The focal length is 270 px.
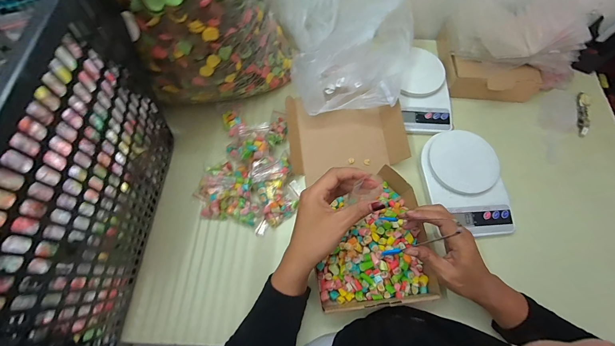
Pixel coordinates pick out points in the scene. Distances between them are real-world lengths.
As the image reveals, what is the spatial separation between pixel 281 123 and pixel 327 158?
10.4cm

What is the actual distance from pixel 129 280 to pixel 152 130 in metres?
0.214

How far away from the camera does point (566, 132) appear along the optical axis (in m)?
0.512

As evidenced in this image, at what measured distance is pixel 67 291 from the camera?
247 mm

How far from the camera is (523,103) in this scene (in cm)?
52.7

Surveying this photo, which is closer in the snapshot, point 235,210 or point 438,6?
point 235,210

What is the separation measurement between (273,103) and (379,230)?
31.0cm

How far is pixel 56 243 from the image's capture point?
22.7 centimetres

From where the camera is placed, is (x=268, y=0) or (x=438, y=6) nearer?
(x=268, y=0)

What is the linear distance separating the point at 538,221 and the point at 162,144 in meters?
0.717

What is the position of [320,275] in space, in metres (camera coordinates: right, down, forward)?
(0.018, 0.148, 0.395)

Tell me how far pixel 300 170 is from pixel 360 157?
108 mm

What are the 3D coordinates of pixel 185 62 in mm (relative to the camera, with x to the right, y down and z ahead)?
(-164, -149, 371)

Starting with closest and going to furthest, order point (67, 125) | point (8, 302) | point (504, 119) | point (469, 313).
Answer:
point (8, 302) → point (67, 125) → point (469, 313) → point (504, 119)

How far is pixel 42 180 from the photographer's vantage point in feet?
0.687

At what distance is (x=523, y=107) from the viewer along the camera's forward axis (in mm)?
529

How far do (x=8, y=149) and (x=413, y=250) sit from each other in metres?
0.389

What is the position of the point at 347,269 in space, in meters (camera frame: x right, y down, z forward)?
(0.057, 0.136, 0.387)

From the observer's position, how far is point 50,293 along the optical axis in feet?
0.751

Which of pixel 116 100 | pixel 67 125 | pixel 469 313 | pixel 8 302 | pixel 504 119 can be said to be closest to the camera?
pixel 8 302

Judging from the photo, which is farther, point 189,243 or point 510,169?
point 510,169

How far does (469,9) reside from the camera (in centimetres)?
47.6

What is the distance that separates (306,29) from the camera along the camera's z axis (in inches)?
20.39
